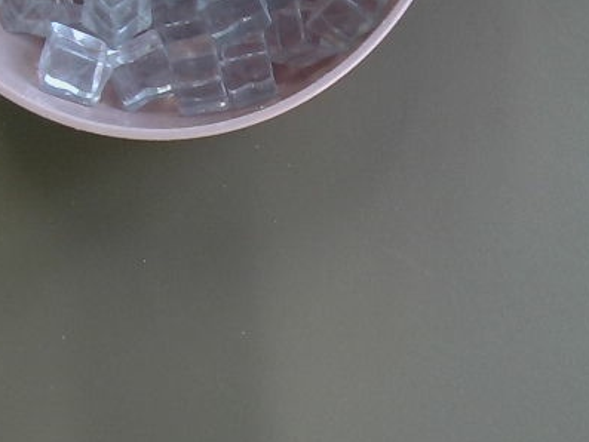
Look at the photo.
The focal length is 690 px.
Out of pixel [484, 165] and pixel [55, 63], which is closer in? Use a full sentence.
Of the two, pixel [484, 165] and pixel [55, 63], the one nearest the camera is pixel [55, 63].
Estimate the distance from the camera to pixel [370, 398]. (Unit: centimeters) Use a full sentence.
The camera sees pixel [370, 398] at a depth of 32.2 cm.
Give the depth of pixel [22, 334] relative to the camera. (Unit: centimeters) Use a full sentence.
The z-distance from the camera to pixel [22, 334] is 32.7 cm.
How far does pixel [387, 101] lie from the point of view of this shot in centimeters? Use a full sentence.
Looking through the camera, pixel [387, 101] is about 31.9 cm away.
Could you tell me how far apart pixel [370, 398] and pixel [387, 101] really are in centimeters? Use a full sentence.
Pixel [370, 398] and pixel [387, 101] sit about 13.9 cm from each other.
What's the depth of pixel [416, 54] in this frame in centimeters? Use a full sentence.
The estimated depth of pixel [416, 54] from the camera is 31.8 cm.
From where this photo was taken, how far away is pixel [70, 195] in centimeters? Use a full sentence.
Pixel [70, 195] sits 32.5 cm from the camera.
